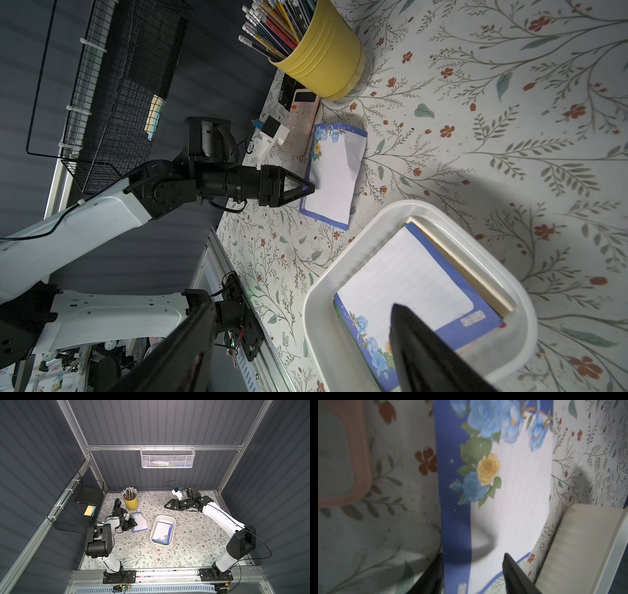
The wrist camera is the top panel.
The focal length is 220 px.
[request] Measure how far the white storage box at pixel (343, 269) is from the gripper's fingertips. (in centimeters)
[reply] 23.3
